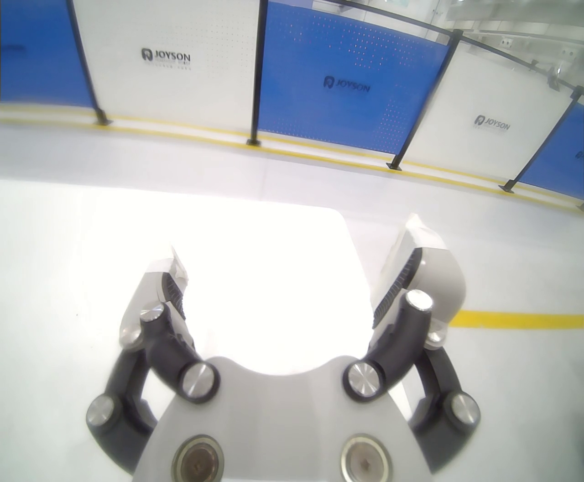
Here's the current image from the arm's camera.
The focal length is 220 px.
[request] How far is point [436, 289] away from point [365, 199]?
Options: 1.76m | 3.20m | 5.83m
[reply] 1.76m
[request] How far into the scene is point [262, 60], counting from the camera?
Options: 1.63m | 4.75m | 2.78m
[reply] 1.63m
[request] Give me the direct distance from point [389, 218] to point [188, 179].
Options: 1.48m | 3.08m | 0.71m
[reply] 1.48m
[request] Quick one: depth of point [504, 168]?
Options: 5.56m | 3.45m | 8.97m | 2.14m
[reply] 2.14m
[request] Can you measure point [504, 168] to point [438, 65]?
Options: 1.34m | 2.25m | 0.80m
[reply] 1.34m
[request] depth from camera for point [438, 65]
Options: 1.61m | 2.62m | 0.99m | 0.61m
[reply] 1.61m
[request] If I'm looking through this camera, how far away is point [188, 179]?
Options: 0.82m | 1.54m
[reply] 1.54m
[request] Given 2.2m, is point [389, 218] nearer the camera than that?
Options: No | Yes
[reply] Yes
